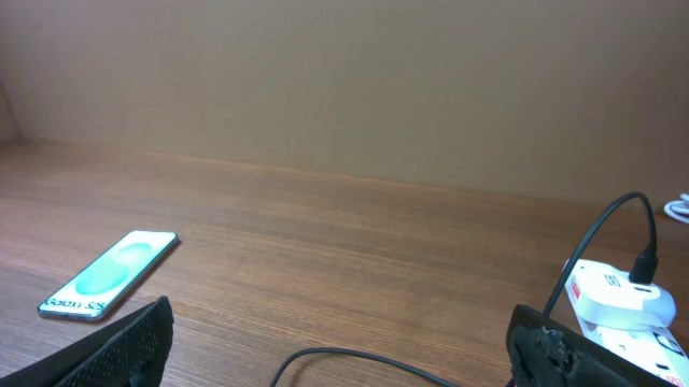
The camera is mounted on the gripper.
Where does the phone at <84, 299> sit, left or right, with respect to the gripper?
left
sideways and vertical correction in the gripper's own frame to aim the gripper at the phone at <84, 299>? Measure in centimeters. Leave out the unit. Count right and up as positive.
[-25.6, -16.8]
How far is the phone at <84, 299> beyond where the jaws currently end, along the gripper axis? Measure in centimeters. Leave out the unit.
19.4
